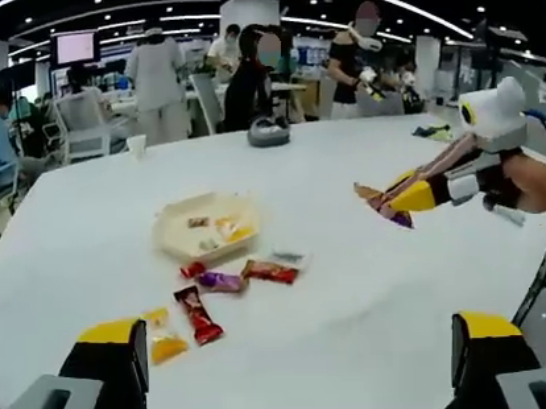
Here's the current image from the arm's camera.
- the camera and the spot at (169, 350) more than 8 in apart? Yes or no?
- yes
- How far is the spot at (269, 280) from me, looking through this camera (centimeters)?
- Looks like 42.6 cm.
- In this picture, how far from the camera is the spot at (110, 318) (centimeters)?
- The depth is 34.1 cm.
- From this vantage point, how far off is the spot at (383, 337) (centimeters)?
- It's roughly 31.7 cm from the lens.
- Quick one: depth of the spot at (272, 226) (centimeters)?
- I'd estimate 55.7 cm.
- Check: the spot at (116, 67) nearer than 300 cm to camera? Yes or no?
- no
